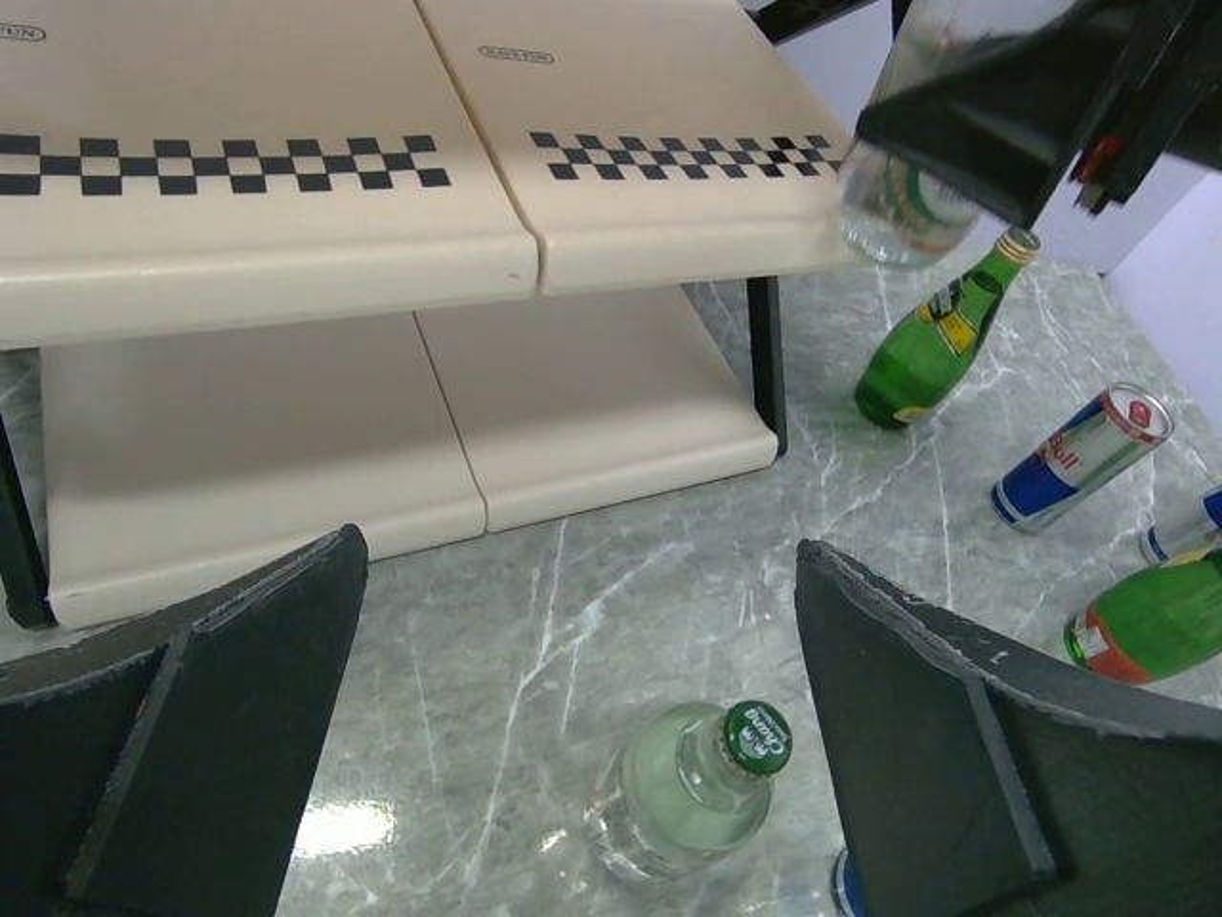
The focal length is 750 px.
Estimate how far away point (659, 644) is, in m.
0.473
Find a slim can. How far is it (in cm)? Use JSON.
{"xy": [1121, 425], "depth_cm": 51.8}
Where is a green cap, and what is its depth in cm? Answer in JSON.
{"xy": [757, 730], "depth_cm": 27.5}
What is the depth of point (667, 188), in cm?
36.0
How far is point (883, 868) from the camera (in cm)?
10.1
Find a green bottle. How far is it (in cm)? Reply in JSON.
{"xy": [930, 348], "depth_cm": 57.8}
